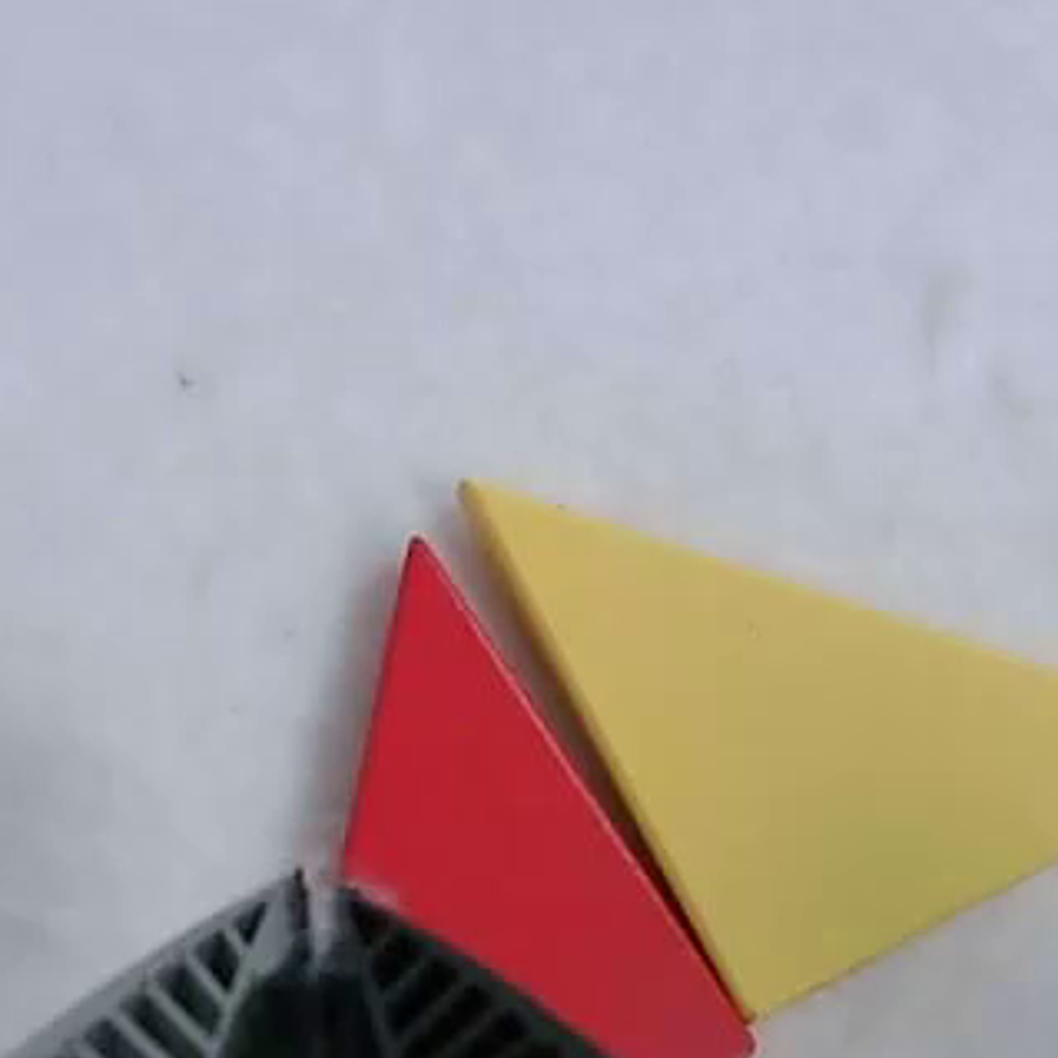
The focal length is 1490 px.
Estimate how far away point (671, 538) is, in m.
0.18
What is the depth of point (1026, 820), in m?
0.16
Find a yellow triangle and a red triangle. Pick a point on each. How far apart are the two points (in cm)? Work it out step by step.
Yellow triangle: pixel (837, 771), depth ≈ 16.1 cm
Red triangle: pixel (482, 837), depth ≈ 15.6 cm
Difference in the image plane ≈ 3.9 cm
Depth difference = 16.1 - 15.6 = 0.5 cm
Total distance = √(difference in the image plane² + depth difference²) = √(3.9² + 0.5²) = 3.9 cm
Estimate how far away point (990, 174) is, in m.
0.18
